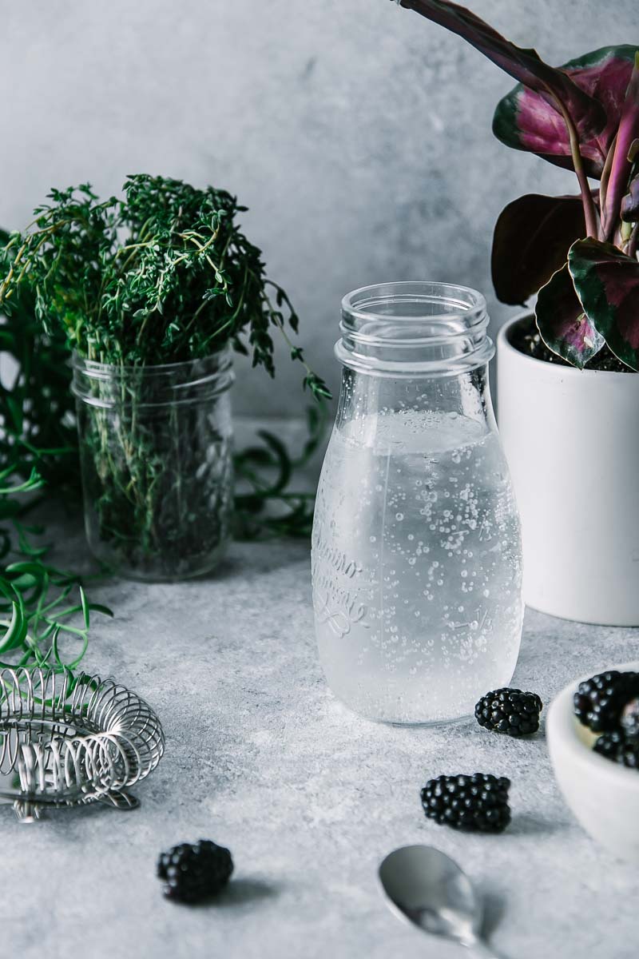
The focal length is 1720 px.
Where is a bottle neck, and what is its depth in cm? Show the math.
Position in the image: (414, 396)
Edge pixels: (340, 396), (490, 396)
Size in pixels = 490 - 340 = 150 px
Real size ≈ 6.3 cm
Depth = focal length × real size / size in pixels = 1720 × 6.3 / 150 = 72.2 cm
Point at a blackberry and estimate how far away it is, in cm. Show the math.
Position in the image: (469, 801)
Edge pixels: (422, 797), (509, 806)
Size in pixels = √((509 - 422)² + (806 - 797)²) = 87 px
Real size ≈ 3.5 cm
Depth = focal length × real size / size in pixels = 1720 × 3.5 / 87 = 69.2 cm
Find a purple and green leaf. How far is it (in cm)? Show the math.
Position in the image: (533, 243)
Edge pixels: (498, 298), (565, 196)
Size in pixels = √((565 - 498)² + (298 - 196)²) = 122 px
Real size ≈ 5.9 cm
Depth = focal length × real size / size in pixels = 1720 × 5.9 / 122 = 83.2 cm
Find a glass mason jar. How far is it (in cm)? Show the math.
Position in the image: (416, 513)
Edge pixels: (412, 283), (416, 720)
Size in pixels = √((416 - 412)² + (720 - 283)²) = 437 px
Real size ≈ 18.4 cm
Depth = focal length × real size / size in pixels = 1720 × 18.4 / 437 = 72.4 cm
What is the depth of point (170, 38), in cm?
93.2
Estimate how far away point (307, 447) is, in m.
1.01
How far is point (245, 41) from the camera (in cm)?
92.4
